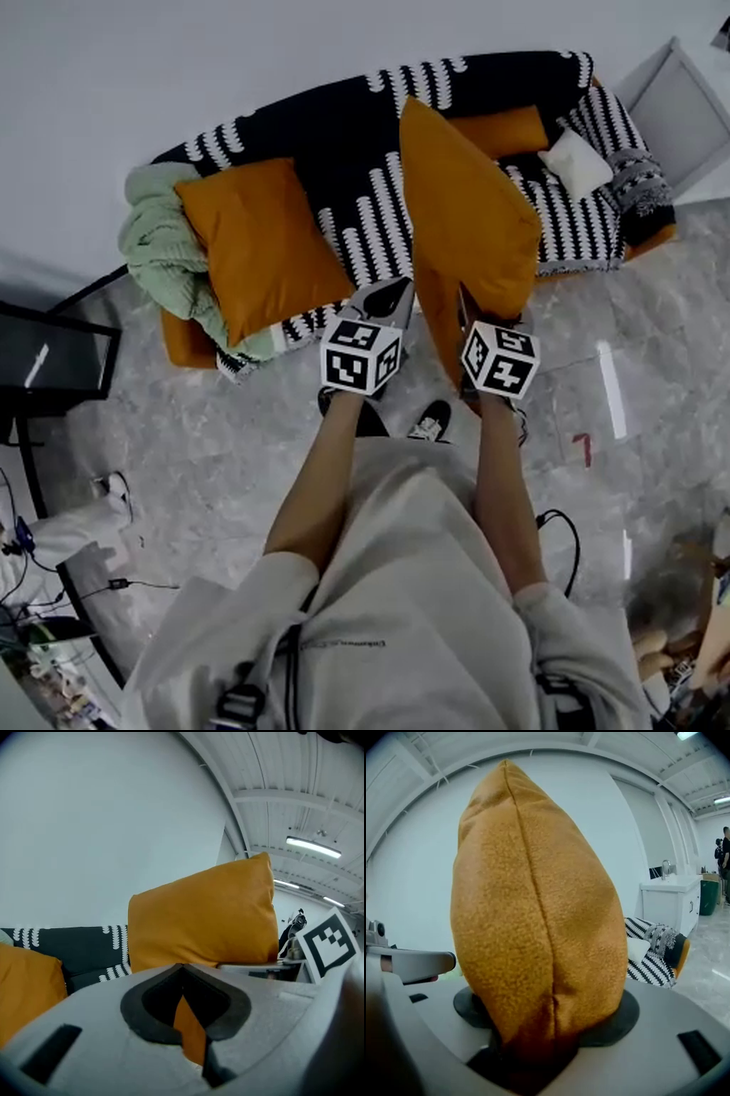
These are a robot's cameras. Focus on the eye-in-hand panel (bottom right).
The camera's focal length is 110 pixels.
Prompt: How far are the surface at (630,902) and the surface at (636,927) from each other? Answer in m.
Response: 0.377

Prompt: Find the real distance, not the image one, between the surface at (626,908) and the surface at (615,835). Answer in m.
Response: 0.765

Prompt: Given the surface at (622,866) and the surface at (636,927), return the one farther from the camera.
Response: surface at (622,866)

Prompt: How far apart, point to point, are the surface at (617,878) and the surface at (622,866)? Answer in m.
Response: 0.141

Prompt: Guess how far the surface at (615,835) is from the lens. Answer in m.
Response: 0.836

